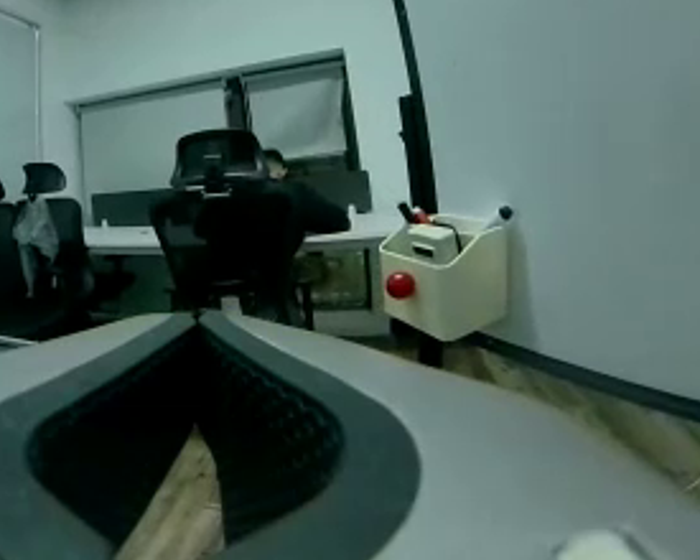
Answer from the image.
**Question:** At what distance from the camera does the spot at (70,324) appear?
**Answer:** 6.0 feet

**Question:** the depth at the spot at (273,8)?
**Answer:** 6.7 feet

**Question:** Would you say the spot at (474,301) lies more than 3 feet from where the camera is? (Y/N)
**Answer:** N

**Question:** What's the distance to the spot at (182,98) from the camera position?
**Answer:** 7.5 feet

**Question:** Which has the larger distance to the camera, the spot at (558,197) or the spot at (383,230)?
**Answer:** the spot at (383,230)

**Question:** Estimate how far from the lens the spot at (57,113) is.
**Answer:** 6.9 feet

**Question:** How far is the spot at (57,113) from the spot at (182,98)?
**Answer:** 3.3 feet

